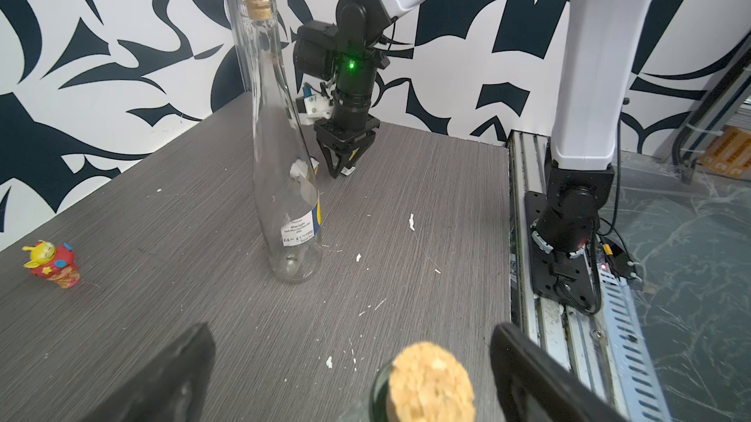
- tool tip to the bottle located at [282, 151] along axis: 0.21m
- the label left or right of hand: left
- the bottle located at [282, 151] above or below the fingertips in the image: above
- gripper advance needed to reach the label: 0.21m
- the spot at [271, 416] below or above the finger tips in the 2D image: below
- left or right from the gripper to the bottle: left
